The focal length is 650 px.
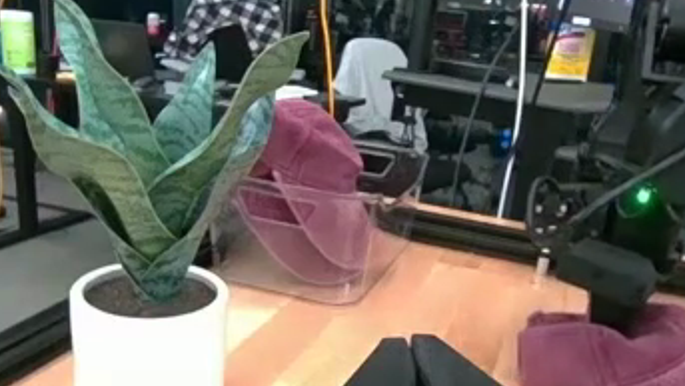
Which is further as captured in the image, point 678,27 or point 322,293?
point 322,293

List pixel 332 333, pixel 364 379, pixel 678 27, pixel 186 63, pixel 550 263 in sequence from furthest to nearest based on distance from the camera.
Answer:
pixel 186 63, pixel 550 263, pixel 332 333, pixel 678 27, pixel 364 379

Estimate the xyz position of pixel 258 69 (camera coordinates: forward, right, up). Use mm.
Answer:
(320, -41, 59)

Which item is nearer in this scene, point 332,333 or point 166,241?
point 166,241

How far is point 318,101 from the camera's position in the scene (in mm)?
2150

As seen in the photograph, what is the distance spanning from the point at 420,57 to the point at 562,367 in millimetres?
947

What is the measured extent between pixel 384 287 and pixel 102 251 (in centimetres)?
253.1

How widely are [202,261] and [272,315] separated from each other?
98 millimetres

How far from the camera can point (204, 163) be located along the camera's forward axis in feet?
1.124

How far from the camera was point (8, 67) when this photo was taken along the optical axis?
2386 mm

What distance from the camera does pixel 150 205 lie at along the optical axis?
1.134 feet

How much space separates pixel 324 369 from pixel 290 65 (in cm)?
24.1

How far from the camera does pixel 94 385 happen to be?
1.239 ft

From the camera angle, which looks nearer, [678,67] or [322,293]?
[678,67]

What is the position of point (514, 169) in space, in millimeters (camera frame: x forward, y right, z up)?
(1160, 305, 41)

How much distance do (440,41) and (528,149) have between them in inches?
14.03

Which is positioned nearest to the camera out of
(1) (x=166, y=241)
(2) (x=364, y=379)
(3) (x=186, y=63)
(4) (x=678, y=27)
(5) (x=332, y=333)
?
(2) (x=364, y=379)

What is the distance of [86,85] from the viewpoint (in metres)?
0.350

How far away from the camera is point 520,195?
1157 millimetres

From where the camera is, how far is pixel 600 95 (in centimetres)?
115.9

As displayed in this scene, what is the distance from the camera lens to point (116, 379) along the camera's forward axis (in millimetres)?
371

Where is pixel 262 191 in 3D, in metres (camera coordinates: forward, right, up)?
(0.555, -0.068, 0.001)

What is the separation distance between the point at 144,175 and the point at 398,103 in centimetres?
104.9
